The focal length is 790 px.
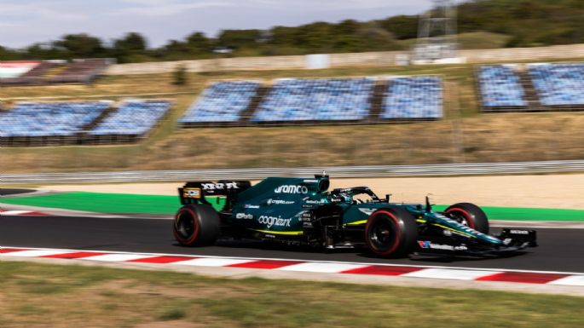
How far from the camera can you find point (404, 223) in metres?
10.1

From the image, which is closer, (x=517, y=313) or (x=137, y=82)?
(x=517, y=313)

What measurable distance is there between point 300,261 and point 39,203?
1451 centimetres

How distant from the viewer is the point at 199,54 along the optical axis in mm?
77062

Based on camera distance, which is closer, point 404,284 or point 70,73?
point 404,284

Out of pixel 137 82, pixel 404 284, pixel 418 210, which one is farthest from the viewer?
pixel 137 82

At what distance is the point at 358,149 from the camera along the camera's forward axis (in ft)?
115

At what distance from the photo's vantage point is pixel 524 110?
3919cm

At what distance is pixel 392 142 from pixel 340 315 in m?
29.3

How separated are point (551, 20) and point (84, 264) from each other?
247 ft

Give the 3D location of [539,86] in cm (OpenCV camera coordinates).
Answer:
(1346, -422, 4306)

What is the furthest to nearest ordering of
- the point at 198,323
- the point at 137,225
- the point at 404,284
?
the point at 137,225, the point at 404,284, the point at 198,323

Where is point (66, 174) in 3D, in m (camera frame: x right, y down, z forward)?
(-9.88, 0.45, 34.72)

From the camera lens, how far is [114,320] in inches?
259

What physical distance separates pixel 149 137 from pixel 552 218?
26.8m

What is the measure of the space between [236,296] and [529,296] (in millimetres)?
2791

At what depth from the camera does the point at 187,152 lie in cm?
3688

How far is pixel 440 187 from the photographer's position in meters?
26.3

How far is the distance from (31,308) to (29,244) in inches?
253

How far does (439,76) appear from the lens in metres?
48.0

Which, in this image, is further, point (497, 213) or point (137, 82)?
point (137, 82)

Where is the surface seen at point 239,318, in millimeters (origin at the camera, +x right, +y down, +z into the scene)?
(-430, 1275, 6539)

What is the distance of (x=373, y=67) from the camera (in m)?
52.5
